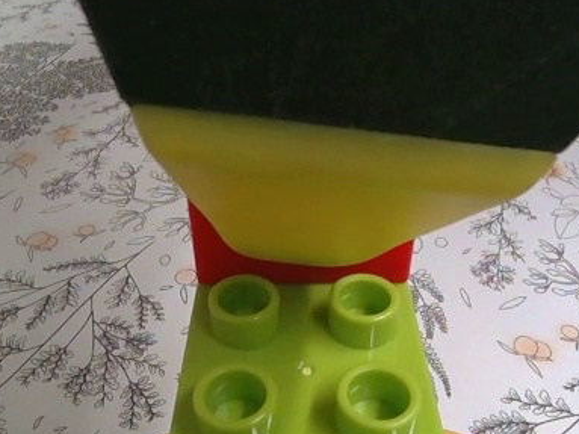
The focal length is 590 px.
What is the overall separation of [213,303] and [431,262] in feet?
0.61

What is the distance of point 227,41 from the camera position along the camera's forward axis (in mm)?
41

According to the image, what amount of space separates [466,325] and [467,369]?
21 millimetres

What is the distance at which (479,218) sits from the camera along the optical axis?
273mm

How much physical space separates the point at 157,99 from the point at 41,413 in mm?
174

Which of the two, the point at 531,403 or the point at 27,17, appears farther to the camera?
the point at 27,17

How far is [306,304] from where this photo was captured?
0.268 feet

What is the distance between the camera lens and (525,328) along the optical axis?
0.22 m

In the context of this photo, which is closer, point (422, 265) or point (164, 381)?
point (164, 381)

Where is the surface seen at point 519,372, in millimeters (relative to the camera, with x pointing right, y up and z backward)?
(81, -55, -204)

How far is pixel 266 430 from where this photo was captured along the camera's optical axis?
0.211 feet

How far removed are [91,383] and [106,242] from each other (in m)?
0.07

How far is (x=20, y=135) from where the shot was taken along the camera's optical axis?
319mm

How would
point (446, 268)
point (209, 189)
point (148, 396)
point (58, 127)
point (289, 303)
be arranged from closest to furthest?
point (209, 189)
point (289, 303)
point (148, 396)
point (446, 268)
point (58, 127)

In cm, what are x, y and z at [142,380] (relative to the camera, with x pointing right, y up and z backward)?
(-5.0, -5.6, -19.7)

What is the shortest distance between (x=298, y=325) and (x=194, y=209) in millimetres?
21

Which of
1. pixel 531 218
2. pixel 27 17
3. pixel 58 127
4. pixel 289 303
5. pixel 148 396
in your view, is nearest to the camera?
pixel 289 303

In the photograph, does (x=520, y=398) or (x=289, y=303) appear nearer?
(x=289, y=303)

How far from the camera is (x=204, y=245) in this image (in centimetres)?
8.3

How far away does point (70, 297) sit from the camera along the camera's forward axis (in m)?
0.23

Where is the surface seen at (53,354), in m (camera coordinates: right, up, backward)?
(-0.083, -0.049, -0.205)

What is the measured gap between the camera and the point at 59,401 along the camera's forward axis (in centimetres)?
19.0
